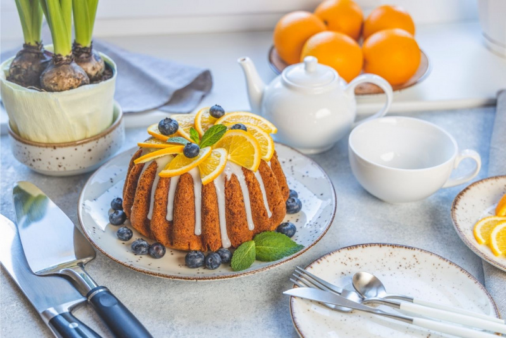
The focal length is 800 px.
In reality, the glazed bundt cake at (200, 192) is 0.154 m wide.
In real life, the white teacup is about 0.142 m long.
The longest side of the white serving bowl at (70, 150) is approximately 0.117 m.
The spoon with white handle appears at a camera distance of 0.711 m.
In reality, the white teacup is 0.092 m wide.
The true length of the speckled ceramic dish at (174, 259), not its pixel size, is 0.254 m.
